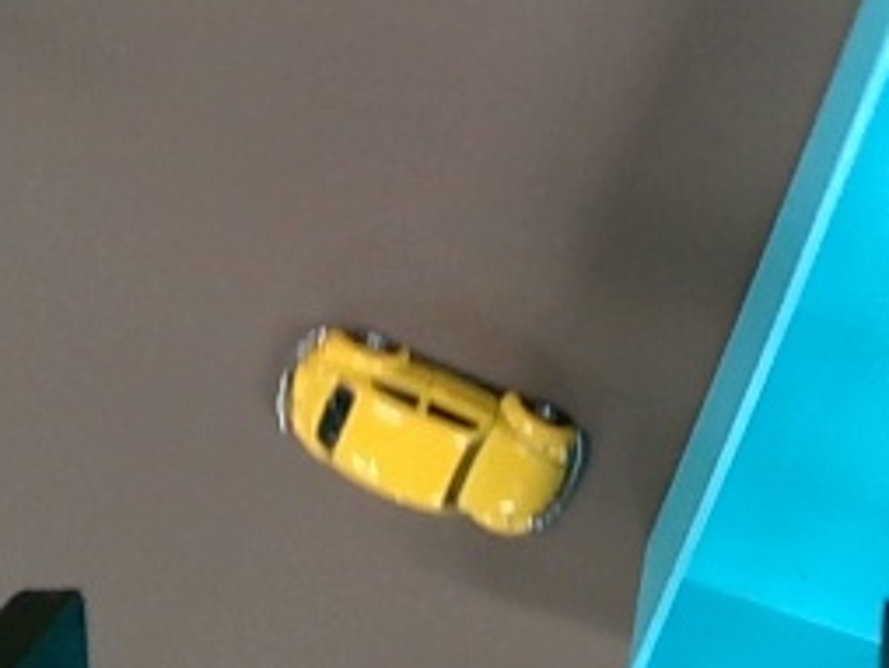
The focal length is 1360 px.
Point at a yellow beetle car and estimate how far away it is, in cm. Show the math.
Location: (393, 421)
Edge pixels: (286, 377), (568, 492)
Size in pixels = √((568 − 286)² + (492 − 377)²) = 305 px
Real size ≈ 11.2 cm
Distance = focal length × real size ÷ size in pixels = 1360 × 11.2 ÷ 305 = 49.9 cm
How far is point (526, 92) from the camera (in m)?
0.485
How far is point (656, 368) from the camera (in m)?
0.506
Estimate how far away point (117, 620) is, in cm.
53.5
